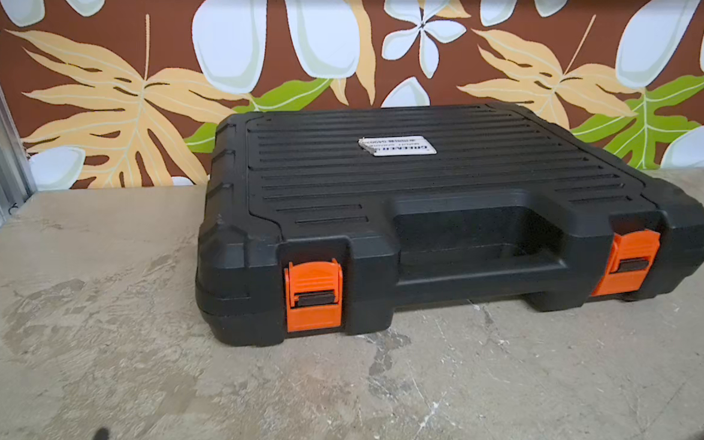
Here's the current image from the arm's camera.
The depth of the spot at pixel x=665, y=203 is 29.9cm.
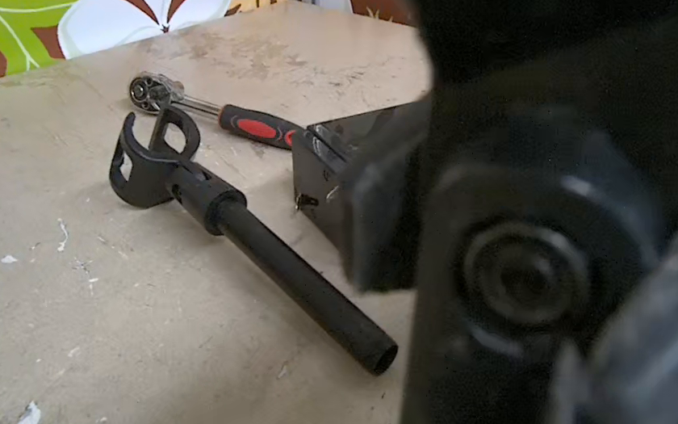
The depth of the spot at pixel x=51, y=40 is 58.2cm.
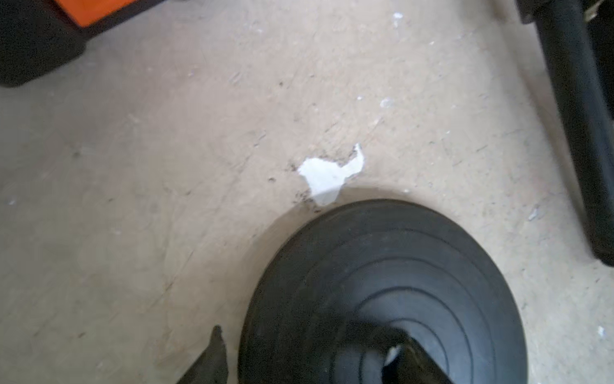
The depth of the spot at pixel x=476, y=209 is 12.3cm.
